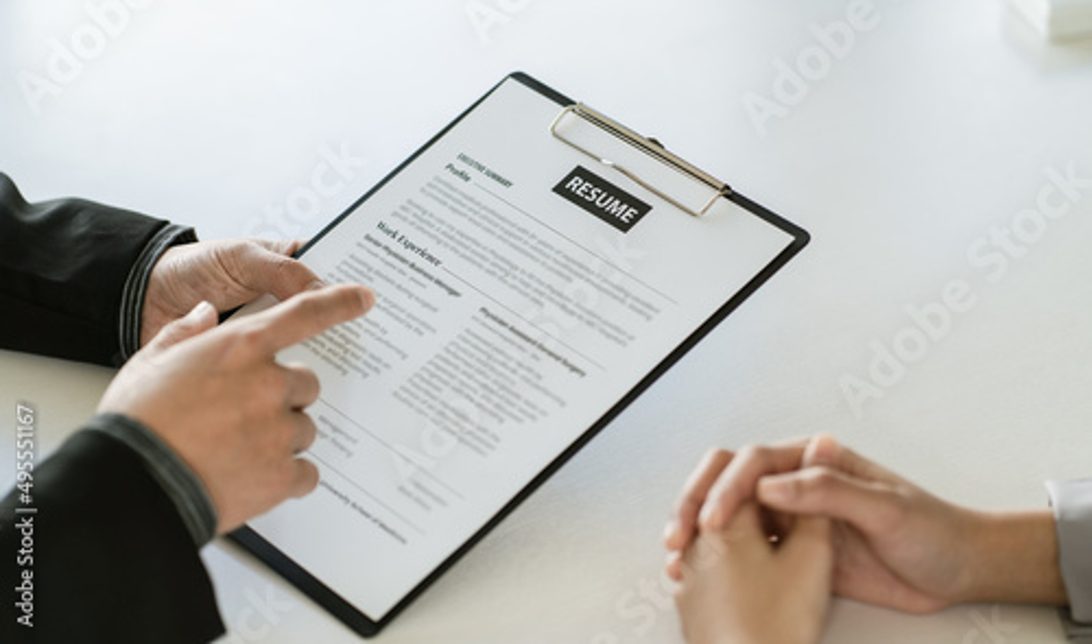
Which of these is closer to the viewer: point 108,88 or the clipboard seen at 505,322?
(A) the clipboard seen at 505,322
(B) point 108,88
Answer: A
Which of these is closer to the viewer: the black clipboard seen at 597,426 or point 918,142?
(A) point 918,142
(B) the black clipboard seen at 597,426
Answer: B
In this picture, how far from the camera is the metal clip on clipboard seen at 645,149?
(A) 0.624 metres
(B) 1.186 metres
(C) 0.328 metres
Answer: B
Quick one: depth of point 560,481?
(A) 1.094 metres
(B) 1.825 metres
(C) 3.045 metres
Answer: A
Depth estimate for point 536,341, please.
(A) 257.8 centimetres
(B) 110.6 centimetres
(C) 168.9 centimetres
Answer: B
